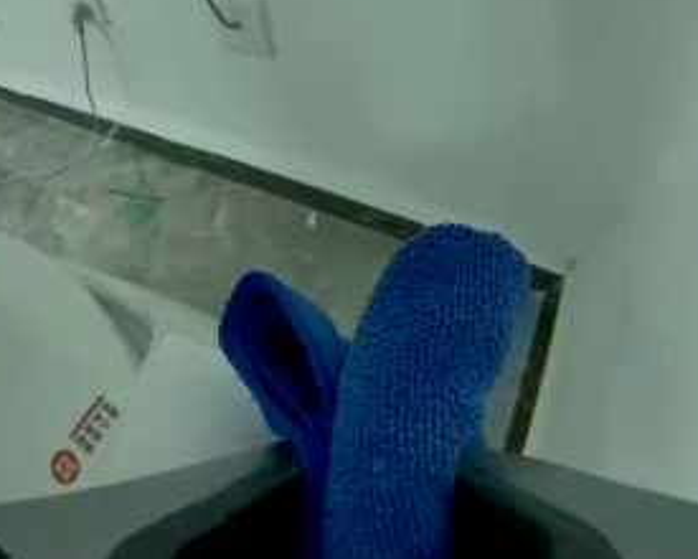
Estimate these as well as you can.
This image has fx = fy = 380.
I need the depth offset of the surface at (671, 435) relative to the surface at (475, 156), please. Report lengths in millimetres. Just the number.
-249
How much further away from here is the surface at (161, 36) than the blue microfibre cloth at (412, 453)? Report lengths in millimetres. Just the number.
460
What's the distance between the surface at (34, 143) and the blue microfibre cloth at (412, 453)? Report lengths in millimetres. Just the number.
1343
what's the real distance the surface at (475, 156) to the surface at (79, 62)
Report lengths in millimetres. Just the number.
844
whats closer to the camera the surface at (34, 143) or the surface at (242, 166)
surface at (242, 166)
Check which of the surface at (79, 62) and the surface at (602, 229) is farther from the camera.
surface at (79, 62)
